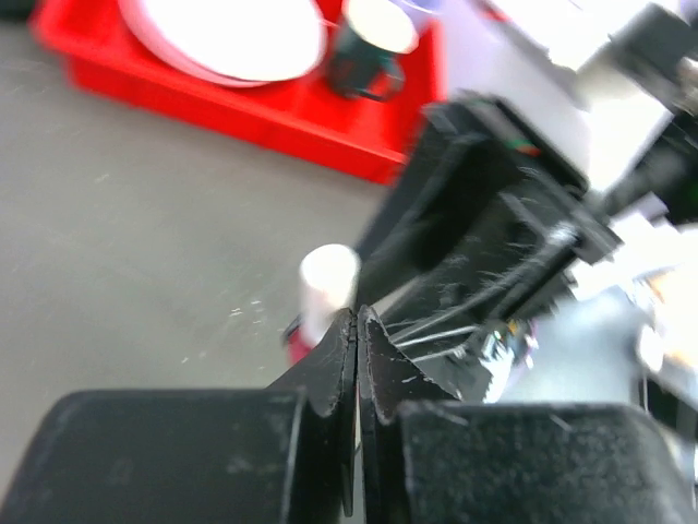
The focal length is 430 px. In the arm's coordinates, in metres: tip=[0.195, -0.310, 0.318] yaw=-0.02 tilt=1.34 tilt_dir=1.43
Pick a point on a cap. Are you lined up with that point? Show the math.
Cap: at (328, 283)
Spot straight below the gripper: (218, 408)
Offset right in the picture: about -0.017 m, after correcting for the viewing angle (in raw pixels, the point is right of the landing spot)
Offset up in the picture: about 0.004 m
Picture right, in the arm's axes = (cos(yaw), sin(yaw)) = (cos(-0.02), sin(-0.02)) = (1.000, -0.020)
Picture up, in the arm's axes = (-sin(yaw), cos(yaw)) = (0.020, 1.000)
Move = offset right * picture right + offset up * picture up = -0.017 * (1.000, -0.020) + 0.004 * (0.020, 1.000) = (-0.017, 0.004) m
New position = tip + move = (0.195, -0.310) + (-0.017, 0.004) = (0.178, -0.306) m
Length of the move = sqrt((-0.017)^2 + 0.004^2) = 0.017 m
Lined up (within 0.02 m)? 0.017 < 0.02, so yes
